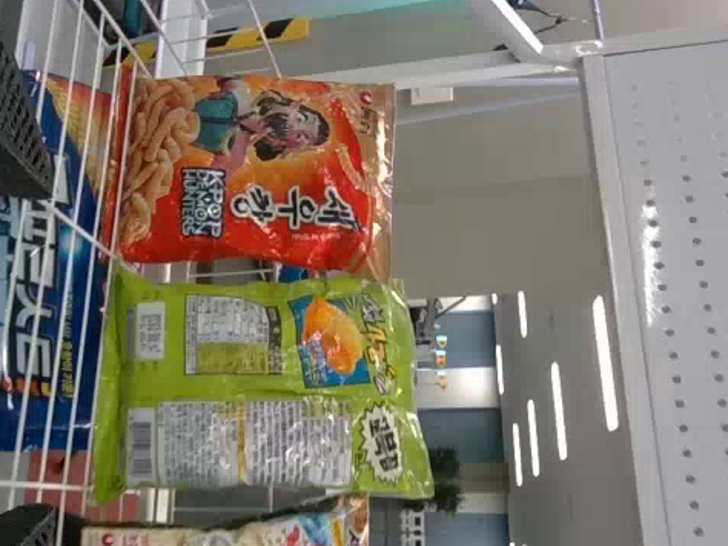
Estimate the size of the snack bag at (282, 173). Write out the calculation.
Real size ≈ 20.5 cm
Endpoints: (117, 163), (391, 181)
Apparent size = √((391 - 117)² + (181 - 163)²) = 275 px
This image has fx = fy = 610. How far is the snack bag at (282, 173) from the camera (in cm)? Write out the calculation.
Distance = focal length × real size / apparent size = 610 × 20.5 / 275 = 45.5 cm
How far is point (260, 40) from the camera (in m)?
1.934
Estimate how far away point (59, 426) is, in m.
0.423
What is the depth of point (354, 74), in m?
0.508
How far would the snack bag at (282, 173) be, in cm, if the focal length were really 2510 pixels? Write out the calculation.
Distance = focal length × real size / apparent size = 2510 × 20.5 / 275 = 187.1 cm
